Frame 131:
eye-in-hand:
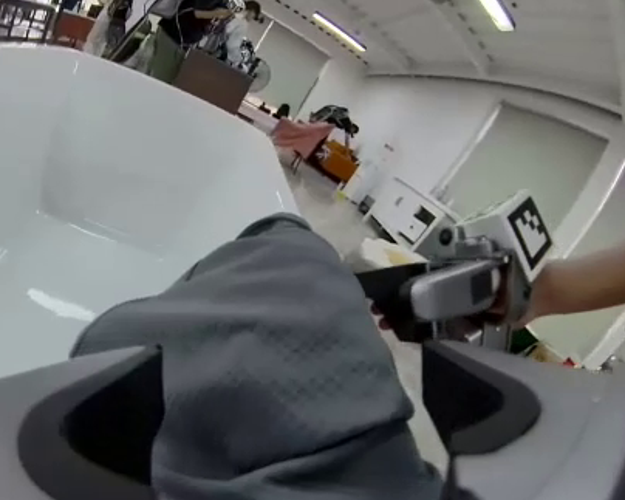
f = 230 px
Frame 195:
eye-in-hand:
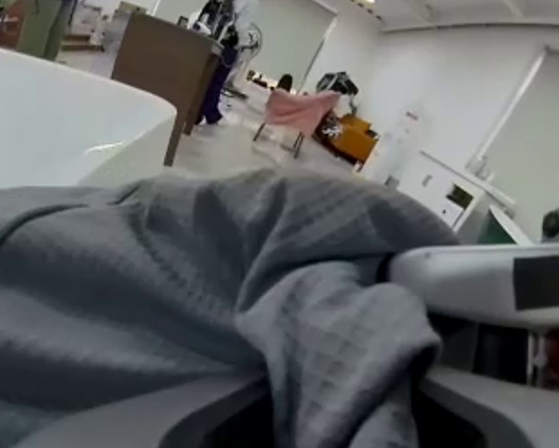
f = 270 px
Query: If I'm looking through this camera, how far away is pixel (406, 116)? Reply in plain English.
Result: It's about 3.06 meters away.
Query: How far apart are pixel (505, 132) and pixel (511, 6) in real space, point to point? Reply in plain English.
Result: The distance is about 1.37 meters.
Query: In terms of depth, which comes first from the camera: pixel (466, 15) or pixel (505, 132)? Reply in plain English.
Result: Pixel (505, 132).
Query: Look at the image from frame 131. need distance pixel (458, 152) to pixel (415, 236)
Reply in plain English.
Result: It comes to 1.42 meters.
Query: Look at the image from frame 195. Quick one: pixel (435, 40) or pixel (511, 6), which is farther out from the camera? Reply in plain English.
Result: Pixel (435, 40) is the farther one.
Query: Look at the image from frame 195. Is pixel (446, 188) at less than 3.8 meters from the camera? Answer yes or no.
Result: yes
